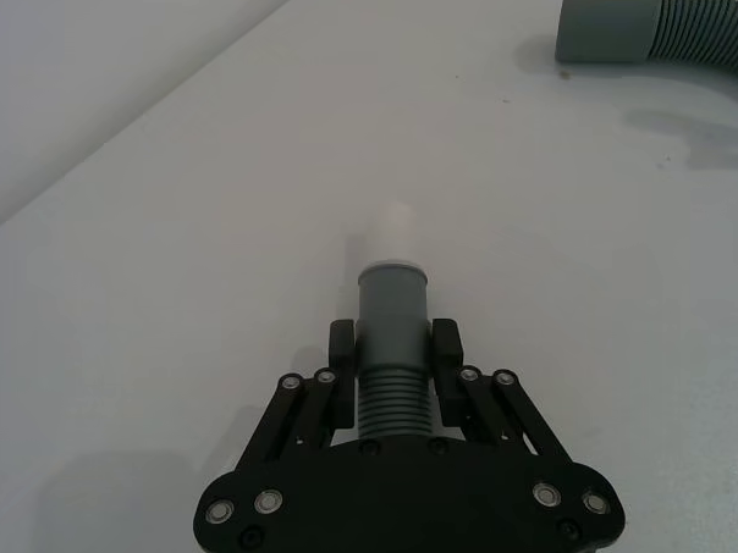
Which is closest to the camera between the tipped hose seen at [392, 391] and pixel [288, 188]?
[A] the tipped hose seen at [392, 391] [B] pixel [288, 188]
-> [A]
Between pixel [401, 87] and the collar seen at [390, 298], which is nearer the lens?
[A] pixel [401, 87] [B] the collar seen at [390, 298]
-> [B]
Looking at this photo, what's the depth of pixel [186, 21]?
[A] 0.260 metres [B] 0.502 metres [C] 0.134 metres
-> [A]
Camera-to-pixel [220, 466] range?
[A] 0.150 metres [B] 0.072 metres
-> [A]
Tell me the distance from the camera to pixel [719, 242].
[A] 0.104 metres [B] 0.179 metres
-> [B]
For my depth test, please say which of pixel [528, 549] and pixel [94, 438] is the farther object.
[A] pixel [528, 549] [B] pixel [94, 438]
-> [B]
Give an estimate of the distance between pixel [94, 438] and the tipped hose seen at [392, 391].
[A] 0.154 metres [B] 0.098 metres
-> [B]
